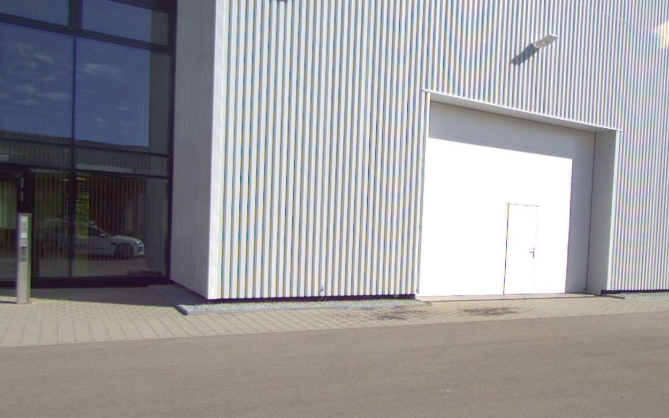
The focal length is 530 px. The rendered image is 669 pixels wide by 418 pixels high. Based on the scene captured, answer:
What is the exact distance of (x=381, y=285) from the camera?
11.0 metres

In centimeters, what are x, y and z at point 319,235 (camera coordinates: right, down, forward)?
(-30, 51, 1035)

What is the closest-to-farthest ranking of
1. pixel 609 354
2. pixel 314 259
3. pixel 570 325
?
pixel 609 354, pixel 570 325, pixel 314 259

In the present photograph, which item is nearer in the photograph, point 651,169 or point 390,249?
point 390,249

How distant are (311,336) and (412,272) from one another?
4734mm

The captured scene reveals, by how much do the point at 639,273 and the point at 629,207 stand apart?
1.94 m

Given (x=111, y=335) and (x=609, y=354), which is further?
(x=609, y=354)

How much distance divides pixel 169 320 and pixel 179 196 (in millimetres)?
4269

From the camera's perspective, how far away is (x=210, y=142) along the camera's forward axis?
937 cm

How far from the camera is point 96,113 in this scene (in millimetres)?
11964

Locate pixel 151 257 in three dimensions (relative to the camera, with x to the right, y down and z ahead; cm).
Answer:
(-506, 129, 1460)

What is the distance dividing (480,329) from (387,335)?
184 centimetres

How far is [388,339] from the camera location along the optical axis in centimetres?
733

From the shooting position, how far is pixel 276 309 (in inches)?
362

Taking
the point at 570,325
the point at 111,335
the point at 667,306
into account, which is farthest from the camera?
the point at 667,306

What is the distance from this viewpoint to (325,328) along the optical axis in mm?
7696

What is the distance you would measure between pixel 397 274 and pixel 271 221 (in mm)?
3064

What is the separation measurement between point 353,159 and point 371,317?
3336mm

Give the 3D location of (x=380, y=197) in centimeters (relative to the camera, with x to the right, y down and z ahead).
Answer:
(96, -23, 1104)

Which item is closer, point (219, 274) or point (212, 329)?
point (212, 329)

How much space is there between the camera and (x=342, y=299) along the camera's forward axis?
10.4 m

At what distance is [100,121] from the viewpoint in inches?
474

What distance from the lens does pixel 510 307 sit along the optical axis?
10.7 metres
